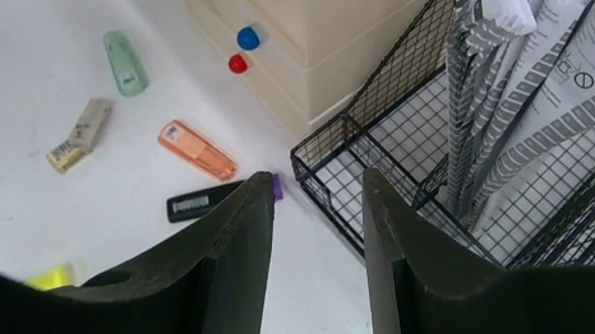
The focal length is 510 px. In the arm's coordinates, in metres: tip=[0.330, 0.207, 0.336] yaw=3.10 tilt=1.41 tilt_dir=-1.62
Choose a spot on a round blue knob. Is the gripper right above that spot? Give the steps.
Round blue knob: at (247, 38)
Spot straight below the gripper: (319, 332)
Gap right in the picture ≈ -0.058 m
Gap up in the picture ≈ 0.199 m
Picture right, in the arm's axes = (cos(yaw), sin(yaw)) = (cos(3.10), sin(3.10)) = (-0.999, 0.042)
Picture up, in the arm's axes = (-sin(yaw), cos(yaw)) = (-0.042, -0.999)
Move = gap right * picture right + gap up * picture up = -0.058 * (-0.999, 0.042) + 0.199 * (-0.042, -0.999) = (0.050, -0.201) m
Goal = tip + move = (0.330, 0.207) + (0.050, -0.201) = (0.380, 0.006) m
Length of the move = sqrt(0.050^2 + (-0.201)^2) = 0.207 m
Lined up (within 0.02 m)? 0.207 >= 0.02, so no
